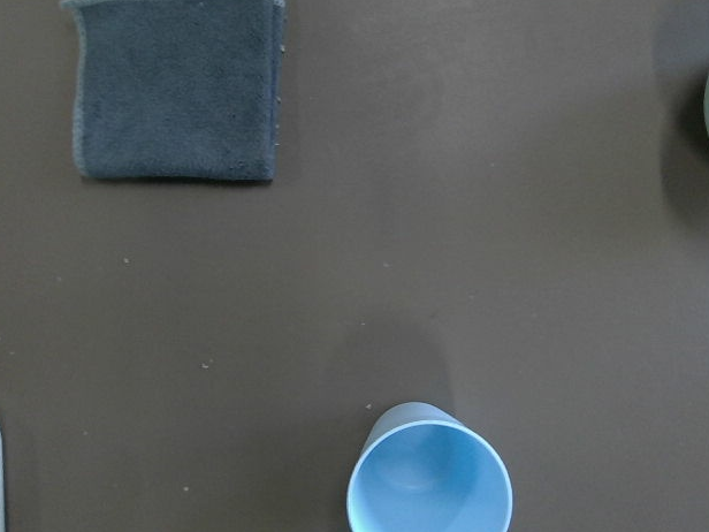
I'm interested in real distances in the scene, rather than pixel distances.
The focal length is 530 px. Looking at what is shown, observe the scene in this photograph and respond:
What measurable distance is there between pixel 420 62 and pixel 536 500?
28.5 centimetres

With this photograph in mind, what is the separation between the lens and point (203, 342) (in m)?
0.337

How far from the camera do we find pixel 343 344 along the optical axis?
33.5cm

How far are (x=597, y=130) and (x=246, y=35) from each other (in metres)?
0.228

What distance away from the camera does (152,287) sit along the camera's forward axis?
0.339m

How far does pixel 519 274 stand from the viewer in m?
0.334

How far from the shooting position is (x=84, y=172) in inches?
13.07

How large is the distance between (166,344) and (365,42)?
9.10 inches

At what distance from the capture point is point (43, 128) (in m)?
0.344

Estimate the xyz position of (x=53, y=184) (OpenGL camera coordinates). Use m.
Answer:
(-0.194, 0.052, -0.343)

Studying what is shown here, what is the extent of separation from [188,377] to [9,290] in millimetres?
128

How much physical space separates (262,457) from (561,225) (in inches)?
9.36

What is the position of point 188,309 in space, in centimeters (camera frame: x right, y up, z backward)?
(-10.6, -2.7, -33.8)

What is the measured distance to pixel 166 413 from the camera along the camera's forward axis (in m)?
0.336

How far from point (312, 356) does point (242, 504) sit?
10.3cm

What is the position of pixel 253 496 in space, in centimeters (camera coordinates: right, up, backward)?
(-6.3, -14.5, -33.3)

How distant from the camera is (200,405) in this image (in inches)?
13.23

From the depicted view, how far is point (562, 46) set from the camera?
338mm
